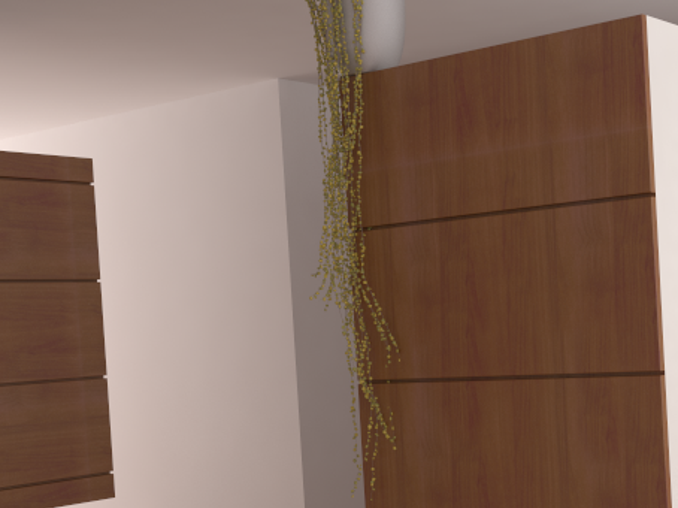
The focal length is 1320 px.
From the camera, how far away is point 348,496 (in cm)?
620

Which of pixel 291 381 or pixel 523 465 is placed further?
pixel 291 381

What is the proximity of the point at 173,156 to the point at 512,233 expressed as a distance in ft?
11.8

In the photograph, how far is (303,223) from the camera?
6.14m

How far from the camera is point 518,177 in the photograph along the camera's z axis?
3169 millimetres

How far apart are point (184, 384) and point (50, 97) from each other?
147 cm

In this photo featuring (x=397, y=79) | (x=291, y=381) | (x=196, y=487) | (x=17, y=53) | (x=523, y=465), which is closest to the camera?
(x=523, y=465)

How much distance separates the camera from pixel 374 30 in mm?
3462

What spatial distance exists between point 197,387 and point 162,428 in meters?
0.34

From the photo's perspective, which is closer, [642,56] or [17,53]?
[642,56]

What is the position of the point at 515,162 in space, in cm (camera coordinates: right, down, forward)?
(42, -22, 318)

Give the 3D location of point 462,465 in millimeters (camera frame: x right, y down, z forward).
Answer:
(307, 527, 3270)

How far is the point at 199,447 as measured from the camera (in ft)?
21.1

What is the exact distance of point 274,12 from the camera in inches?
193

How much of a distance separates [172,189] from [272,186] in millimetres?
672

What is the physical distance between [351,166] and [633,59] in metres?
0.84

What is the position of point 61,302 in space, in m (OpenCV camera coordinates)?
(-0.95, 0.17, 4.65)

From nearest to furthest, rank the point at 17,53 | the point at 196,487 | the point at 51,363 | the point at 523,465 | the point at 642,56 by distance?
the point at 642,56 → the point at 523,465 → the point at 51,363 → the point at 17,53 → the point at 196,487

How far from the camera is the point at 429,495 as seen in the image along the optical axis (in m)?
3.34

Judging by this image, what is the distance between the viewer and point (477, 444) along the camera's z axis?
3241mm

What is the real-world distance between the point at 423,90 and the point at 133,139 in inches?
142

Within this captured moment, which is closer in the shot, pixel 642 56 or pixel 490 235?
pixel 642 56

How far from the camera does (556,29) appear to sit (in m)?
5.34
